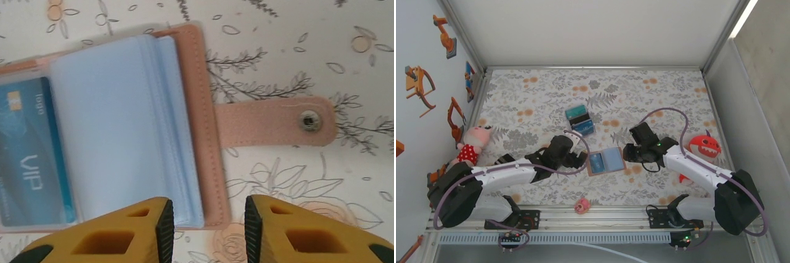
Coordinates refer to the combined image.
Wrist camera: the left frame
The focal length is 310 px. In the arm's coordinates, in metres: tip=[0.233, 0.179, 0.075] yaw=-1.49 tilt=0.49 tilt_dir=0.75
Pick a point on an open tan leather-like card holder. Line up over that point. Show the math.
Open tan leather-like card holder: at (99, 130)
Where the gripper would land: (248, 159)
Error right in the image ≈ -0.078 m
Error up in the image ≈ 0.011 m
Image right, in the arm's axes = (cos(yaw), sin(yaw)) = (cos(-1.49), sin(-1.49)) = (0.081, -0.997)
Image up, in the arm's axes = (-sin(yaw), cos(yaw)) = (0.997, 0.081)
Move = error right * image right + error up * image up = -0.078 * (0.081, -0.997) + 0.011 * (0.997, 0.081) = (0.005, 0.079) m
Target = tip + move = (0.233, 0.179) + (0.005, 0.079) = (0.238, 0.258) m
Length of the move = sqrt(0.005^2 + 0.079^2) = 0.079 m
Lined up before the move (within 0.02 m)? 0.079 >= 0.02, so no
